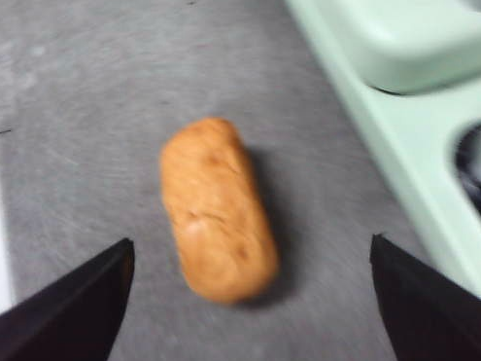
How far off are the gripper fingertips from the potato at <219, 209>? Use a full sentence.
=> The straight-line distance between the gripper tips and the potato at <219, 209> is 9 centimetres.
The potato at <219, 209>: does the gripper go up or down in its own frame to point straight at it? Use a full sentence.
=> For pointing at the potato at <219, 209>, the required vertical shift in gripper coordinates is down.
